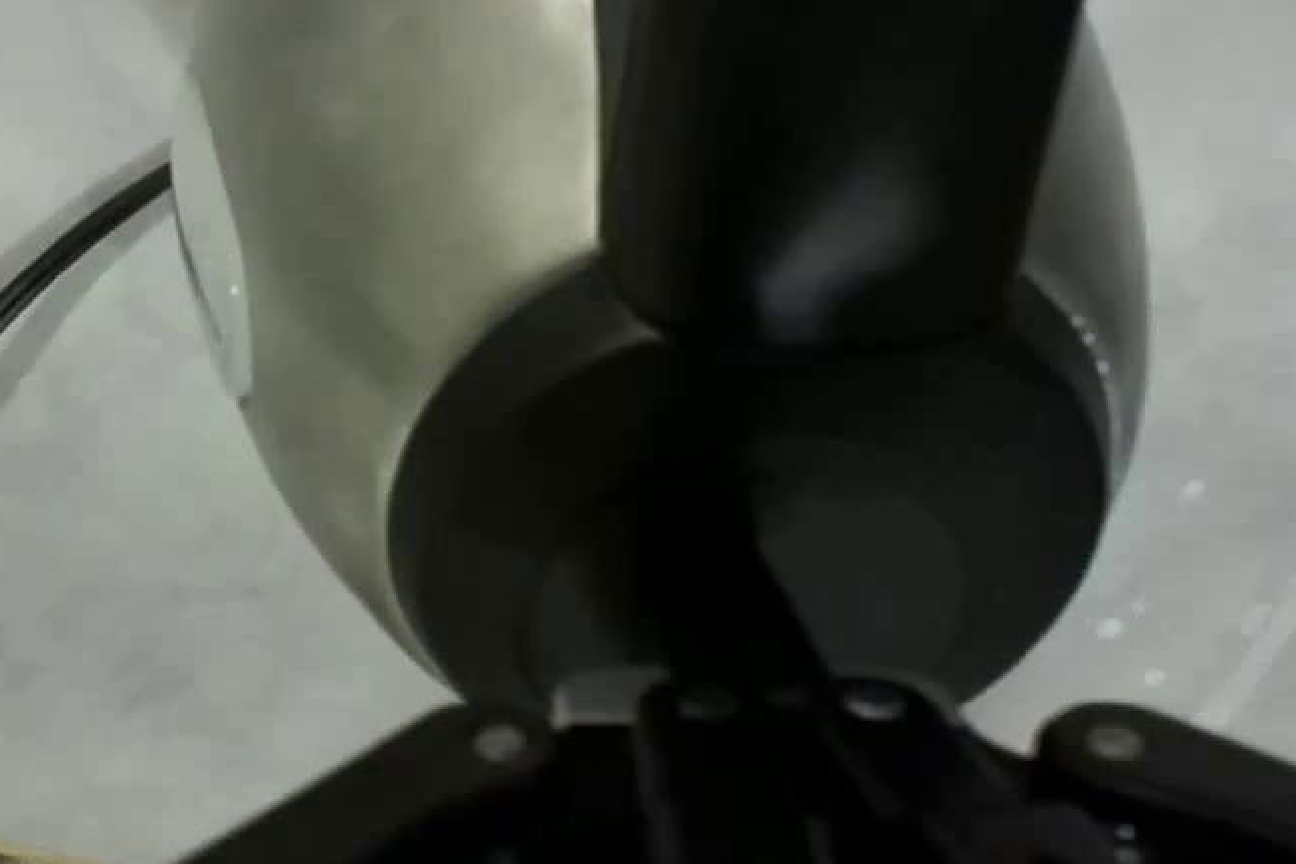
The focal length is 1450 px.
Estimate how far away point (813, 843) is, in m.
0.100
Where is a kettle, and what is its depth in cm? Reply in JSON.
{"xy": [662, 224], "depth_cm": 14.2}
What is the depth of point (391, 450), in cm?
16.6
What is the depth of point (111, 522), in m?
0.427
